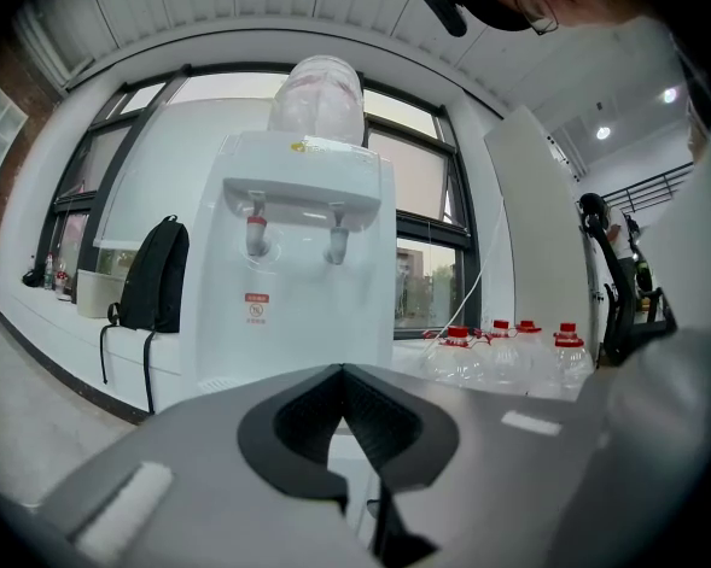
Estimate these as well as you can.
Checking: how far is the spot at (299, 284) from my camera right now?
257 millimetres

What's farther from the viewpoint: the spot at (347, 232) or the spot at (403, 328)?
the spot at (403, 328)

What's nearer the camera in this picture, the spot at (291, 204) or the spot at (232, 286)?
the spot at (232, 286)

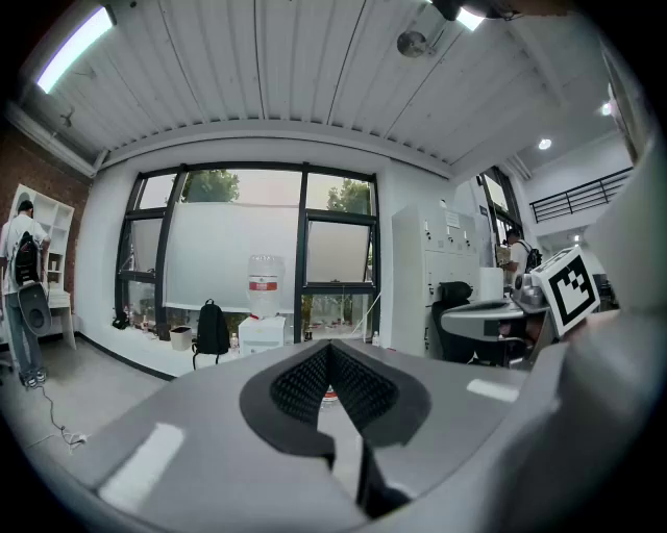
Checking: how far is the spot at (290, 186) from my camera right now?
1799 millimetres

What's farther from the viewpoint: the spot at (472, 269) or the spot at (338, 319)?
the spot at (338, 319)

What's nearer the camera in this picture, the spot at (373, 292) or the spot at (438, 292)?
the spot at (438, 292)

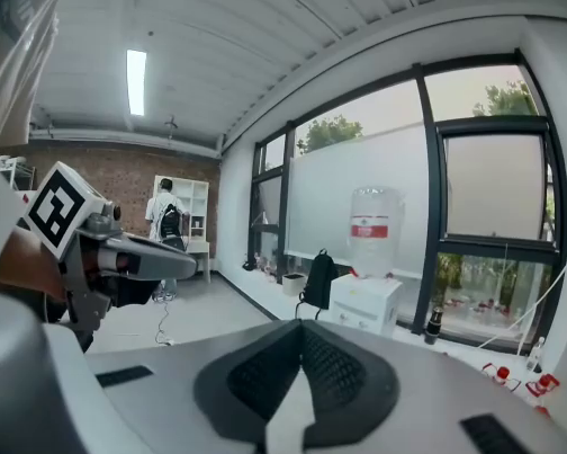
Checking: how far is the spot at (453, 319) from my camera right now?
767 millimetres

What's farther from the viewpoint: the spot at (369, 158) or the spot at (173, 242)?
the spot at (173, 242)

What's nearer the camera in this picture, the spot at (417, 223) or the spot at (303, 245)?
the spot at (417, 223)

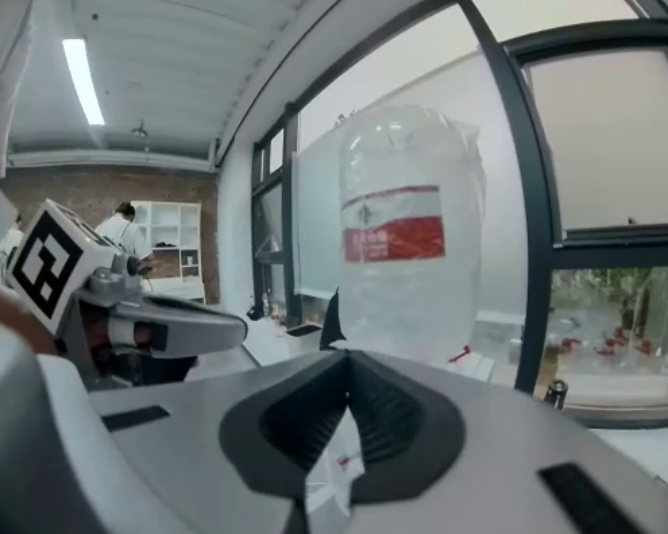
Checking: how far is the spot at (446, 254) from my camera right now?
248 millimetres

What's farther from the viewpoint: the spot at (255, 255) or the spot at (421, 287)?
the spot at (255, 255)

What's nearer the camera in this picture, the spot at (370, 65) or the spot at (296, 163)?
the spot at (370, 65)

